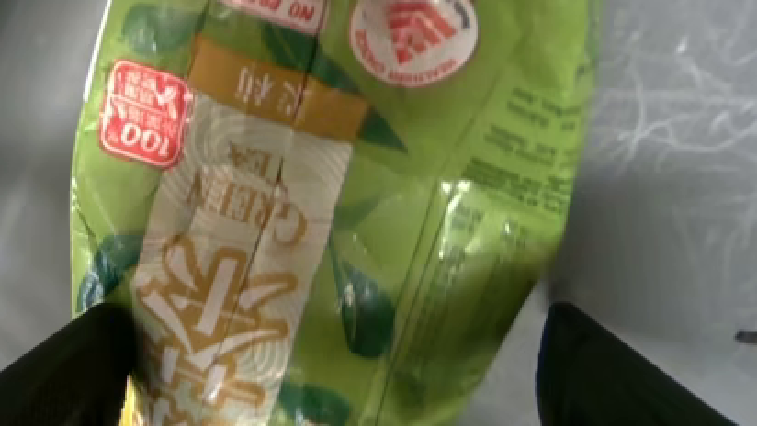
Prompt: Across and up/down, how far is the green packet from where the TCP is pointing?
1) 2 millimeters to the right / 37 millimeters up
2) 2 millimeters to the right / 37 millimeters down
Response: 1)

